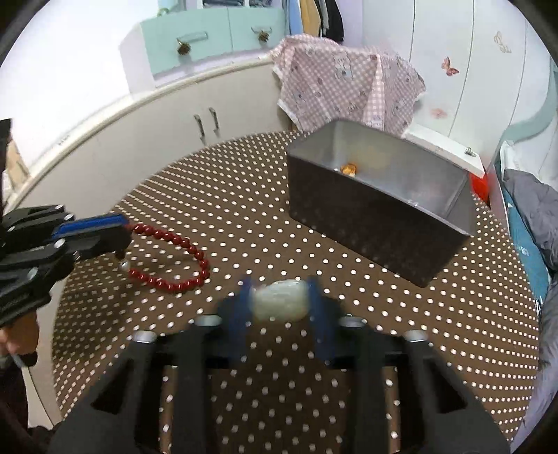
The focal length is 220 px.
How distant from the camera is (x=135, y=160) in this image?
558 millimetres

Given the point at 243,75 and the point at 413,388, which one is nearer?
the point at 413,388

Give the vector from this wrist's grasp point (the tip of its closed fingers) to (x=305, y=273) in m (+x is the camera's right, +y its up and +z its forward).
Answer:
(0.020, 0.001, 0.033)

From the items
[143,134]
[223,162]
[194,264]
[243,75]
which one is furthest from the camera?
[243,75]

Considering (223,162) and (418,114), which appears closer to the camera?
(223,162)

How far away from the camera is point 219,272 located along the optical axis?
16.6cm

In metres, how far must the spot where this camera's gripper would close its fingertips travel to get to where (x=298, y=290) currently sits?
0.017

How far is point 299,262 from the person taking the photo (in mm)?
169

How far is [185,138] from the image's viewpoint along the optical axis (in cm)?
67.0

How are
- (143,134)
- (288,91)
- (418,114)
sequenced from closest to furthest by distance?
(143,134) → (288,91) → (418,114)

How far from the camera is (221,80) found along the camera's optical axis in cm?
64.5

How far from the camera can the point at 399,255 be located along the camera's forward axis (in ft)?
0.459

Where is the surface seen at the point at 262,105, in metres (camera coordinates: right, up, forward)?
(-0.070, 0.548, 0.863)

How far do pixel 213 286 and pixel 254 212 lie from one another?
3.24 inches

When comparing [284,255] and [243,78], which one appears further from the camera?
[243,78]

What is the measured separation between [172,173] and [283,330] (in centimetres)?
24.8

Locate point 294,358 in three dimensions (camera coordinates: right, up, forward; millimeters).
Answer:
(11, -85, 121)

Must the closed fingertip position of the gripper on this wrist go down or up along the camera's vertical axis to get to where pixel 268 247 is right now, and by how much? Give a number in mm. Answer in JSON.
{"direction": "up", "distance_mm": 20}

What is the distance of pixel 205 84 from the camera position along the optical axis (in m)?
0.609

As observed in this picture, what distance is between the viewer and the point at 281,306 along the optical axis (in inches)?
4.40

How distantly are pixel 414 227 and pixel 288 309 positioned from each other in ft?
0.302

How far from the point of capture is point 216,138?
77.6 cm

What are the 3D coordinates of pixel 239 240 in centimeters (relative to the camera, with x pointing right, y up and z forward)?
(-3.4, -1.1, 18.7)

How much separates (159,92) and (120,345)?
69.3 centimetres

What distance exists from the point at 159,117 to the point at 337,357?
747 mm

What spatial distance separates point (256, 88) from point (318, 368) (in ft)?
3.160

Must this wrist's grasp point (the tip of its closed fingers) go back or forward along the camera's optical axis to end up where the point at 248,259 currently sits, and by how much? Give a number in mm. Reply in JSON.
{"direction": "forward", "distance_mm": 44}
